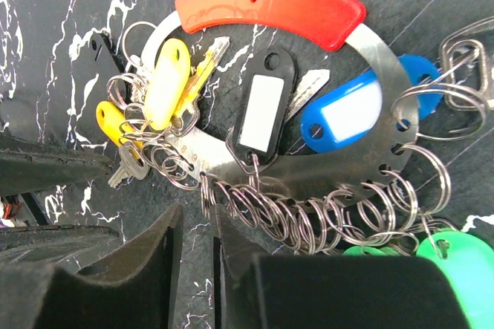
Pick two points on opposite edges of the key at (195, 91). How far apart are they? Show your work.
Real span: about 4.9 cm
Edges: (178, 134), (218, 37)
Span in pixels = sqrt((218 - 178)^2 + (134 - 37)^2) = 105 px
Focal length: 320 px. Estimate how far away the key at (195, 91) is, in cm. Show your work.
Depth = focal length * real span / span in pixels = 320 * 4.9 / 105 = 14.9 cm
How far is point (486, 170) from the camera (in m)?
0.097
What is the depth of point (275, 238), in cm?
14.2
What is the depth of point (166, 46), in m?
0.149
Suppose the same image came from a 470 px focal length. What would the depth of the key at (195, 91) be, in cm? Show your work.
Depth = focal length * real span / span in pixels = 470 * 4.9 / 105 = 21.9 cm
